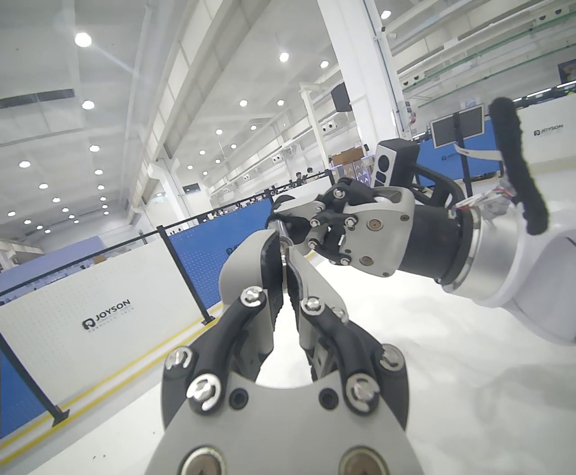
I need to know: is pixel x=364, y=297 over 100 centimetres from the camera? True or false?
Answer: False.
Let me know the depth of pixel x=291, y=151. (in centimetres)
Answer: 603.7
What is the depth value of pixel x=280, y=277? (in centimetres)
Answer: 12.2
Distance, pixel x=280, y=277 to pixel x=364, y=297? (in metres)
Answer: 0.363
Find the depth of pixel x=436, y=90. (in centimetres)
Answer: 409.9
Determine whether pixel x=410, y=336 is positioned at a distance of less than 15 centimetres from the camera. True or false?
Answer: False.
